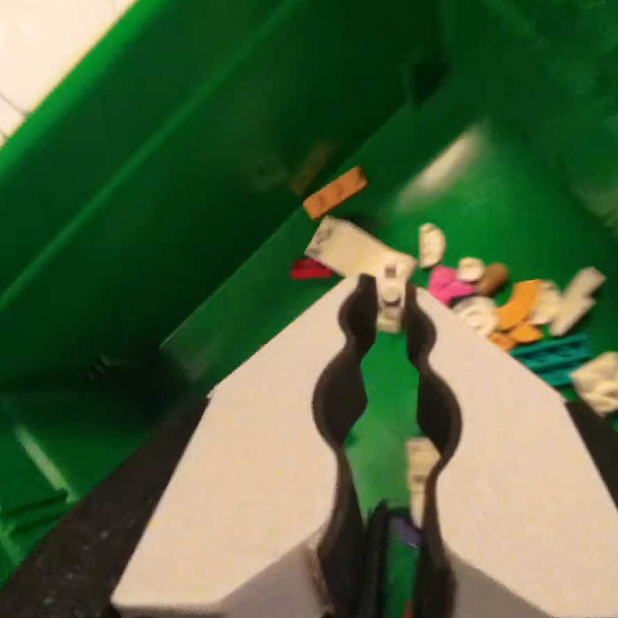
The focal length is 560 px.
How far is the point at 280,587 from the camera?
0.066 m

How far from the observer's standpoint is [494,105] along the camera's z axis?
7.92 inches

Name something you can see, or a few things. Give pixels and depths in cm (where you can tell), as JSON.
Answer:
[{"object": "small white brick", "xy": [391, 285]}, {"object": "green bin", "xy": [150, 128], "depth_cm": 15.4}]

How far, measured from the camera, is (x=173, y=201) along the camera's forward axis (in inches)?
7.06

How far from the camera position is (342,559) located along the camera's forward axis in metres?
0.075

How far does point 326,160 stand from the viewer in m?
0.213

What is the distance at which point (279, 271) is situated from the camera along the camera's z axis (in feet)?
0.735
